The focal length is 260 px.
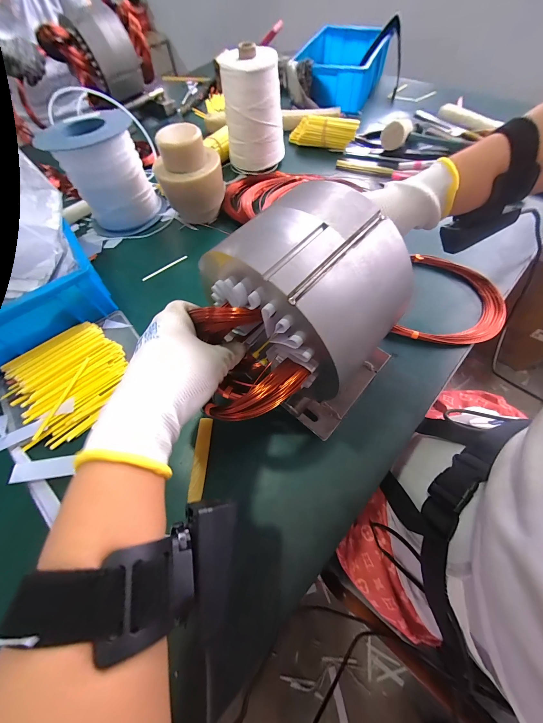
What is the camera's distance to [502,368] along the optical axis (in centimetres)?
113.7

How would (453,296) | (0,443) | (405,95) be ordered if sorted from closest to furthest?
(0,443), (453,296), (405,95)

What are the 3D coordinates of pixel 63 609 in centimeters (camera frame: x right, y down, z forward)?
(-7.6, 9.1, 9.4)

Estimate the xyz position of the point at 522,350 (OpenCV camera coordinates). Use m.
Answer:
(1.038, -0.046, 1.064)

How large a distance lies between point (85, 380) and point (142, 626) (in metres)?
0.308

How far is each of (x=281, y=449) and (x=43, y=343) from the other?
0.356 m

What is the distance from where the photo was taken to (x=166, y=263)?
1.471ft

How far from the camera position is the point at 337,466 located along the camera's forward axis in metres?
0.281

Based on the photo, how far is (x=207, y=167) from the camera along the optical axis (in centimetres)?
42.9

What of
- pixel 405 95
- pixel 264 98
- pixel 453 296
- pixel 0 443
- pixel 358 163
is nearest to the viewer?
pixel 0 443

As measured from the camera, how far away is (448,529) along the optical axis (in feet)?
0.873

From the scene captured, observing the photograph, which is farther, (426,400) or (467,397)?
(467,397)

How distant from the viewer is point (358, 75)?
61.2 centimetres

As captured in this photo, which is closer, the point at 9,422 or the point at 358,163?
the point at 9,422

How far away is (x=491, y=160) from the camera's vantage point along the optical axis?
226mm

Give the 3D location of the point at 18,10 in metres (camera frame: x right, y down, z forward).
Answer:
(-0.691, -0.963, 0.705)

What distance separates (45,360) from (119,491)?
32.5cm

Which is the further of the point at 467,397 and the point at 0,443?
the point at 467,397

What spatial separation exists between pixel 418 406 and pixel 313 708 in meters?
1.007

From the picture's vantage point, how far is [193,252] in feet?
1.500

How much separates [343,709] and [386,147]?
141.2cm

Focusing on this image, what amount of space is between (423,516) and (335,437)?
0.132 m

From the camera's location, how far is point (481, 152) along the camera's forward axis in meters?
0.228
